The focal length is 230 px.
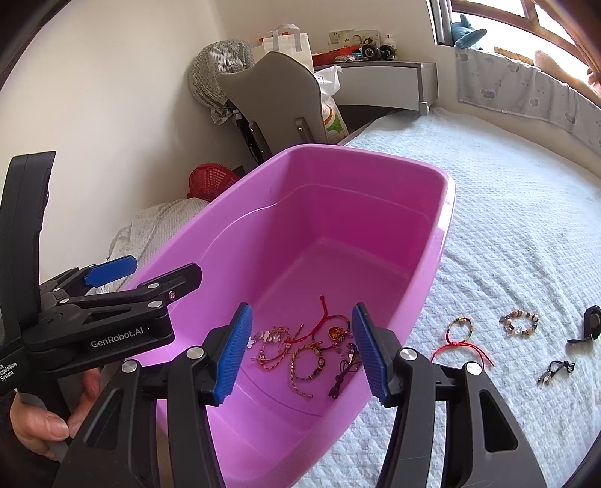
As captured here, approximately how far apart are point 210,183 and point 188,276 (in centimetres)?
95.6

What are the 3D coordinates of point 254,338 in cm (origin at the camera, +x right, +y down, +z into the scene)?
(-7.3, 12.7, 33.7)

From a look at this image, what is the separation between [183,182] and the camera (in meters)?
1.087

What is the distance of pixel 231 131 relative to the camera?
1.156 meters

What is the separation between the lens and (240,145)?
4.104ft

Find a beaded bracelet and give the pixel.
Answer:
(518, 325)

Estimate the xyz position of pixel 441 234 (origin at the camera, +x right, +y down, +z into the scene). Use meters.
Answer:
(0.113, -0.018, 0.163)

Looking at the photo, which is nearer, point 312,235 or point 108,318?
point 108,318

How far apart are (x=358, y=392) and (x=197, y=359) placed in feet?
0.279

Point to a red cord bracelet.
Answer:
[460, 336]

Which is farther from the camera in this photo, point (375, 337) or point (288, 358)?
point (288, 358)

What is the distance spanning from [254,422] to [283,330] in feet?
0.482

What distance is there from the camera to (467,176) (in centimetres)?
47.6

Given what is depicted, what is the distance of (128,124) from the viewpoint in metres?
0.724

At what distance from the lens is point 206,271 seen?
0.930ft

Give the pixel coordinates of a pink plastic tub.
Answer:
(443,218)

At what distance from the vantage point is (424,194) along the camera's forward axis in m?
0.248

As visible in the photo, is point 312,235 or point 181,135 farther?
point 181,135

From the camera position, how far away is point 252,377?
0.977 feet

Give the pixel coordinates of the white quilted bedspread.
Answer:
[507, 225]

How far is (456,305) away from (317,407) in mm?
253
